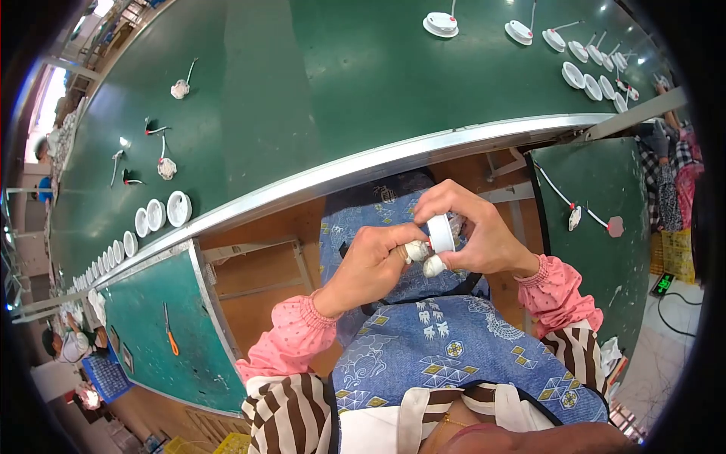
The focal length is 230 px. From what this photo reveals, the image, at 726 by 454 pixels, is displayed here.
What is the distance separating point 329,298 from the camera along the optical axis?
244mm

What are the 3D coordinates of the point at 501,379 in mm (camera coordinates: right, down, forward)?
(152, 155, 171)

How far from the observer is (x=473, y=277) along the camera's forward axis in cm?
38.9

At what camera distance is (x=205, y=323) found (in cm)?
41.7

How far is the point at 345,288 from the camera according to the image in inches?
9.31

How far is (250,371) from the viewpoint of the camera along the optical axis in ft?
0.87

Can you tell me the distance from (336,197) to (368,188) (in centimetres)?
8.4

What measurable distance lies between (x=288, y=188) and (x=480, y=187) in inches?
37.87

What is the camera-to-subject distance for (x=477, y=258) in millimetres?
224

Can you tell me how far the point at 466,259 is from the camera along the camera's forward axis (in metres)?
0.23

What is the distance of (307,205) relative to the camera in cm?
112.4

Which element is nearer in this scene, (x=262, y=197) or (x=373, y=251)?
(x=373, y=251)

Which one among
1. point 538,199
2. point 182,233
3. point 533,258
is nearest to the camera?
point 533,258

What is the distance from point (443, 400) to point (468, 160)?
3.251 feet

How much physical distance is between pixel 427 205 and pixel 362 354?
0.19 meters

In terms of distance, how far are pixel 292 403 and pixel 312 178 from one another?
0.31 meters

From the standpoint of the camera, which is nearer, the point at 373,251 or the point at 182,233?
the point at 373,251

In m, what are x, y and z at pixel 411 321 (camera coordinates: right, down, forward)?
(0.073, 0.119, 0.287)

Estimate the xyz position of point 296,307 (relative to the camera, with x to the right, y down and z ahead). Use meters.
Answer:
(-0.075, 0.094, 0.270)

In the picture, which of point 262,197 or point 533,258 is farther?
point 262,197

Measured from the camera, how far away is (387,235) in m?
0.23

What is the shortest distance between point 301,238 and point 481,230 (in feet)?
3.19

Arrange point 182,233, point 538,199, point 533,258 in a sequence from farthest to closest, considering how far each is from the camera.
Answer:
point 182,233 → point 538,199 → point 533,258
